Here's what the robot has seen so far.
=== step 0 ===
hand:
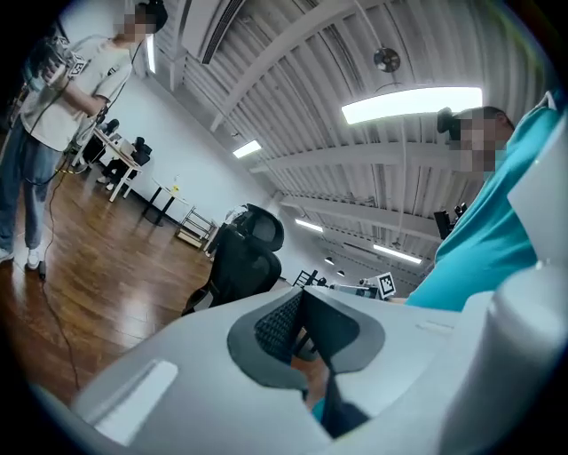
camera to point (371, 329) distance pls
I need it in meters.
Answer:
About 0.047 metres
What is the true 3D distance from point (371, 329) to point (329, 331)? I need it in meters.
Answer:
About 0.031 metres
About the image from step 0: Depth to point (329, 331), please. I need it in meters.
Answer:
About 0.069 metres
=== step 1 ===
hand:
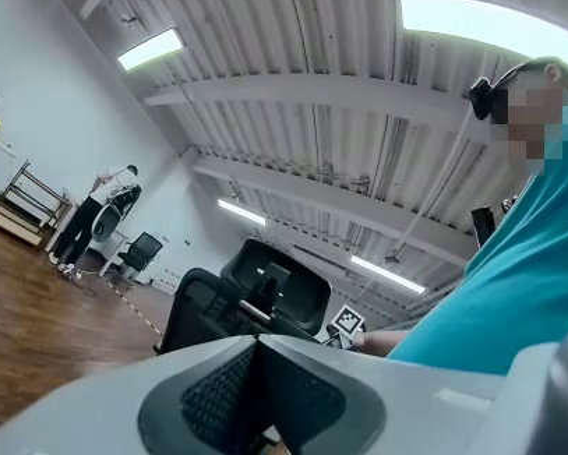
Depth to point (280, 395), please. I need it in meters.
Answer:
About 0.080 metres
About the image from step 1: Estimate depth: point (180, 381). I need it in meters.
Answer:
About 0.052 metres
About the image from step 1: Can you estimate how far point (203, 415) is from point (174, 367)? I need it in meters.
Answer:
About 0.020 metres
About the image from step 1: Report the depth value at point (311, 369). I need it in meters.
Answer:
About 0.068 metres
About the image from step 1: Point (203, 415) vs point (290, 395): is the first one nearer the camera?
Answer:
Yes
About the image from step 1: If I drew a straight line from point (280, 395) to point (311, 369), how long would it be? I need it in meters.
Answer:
About 0.029 metres
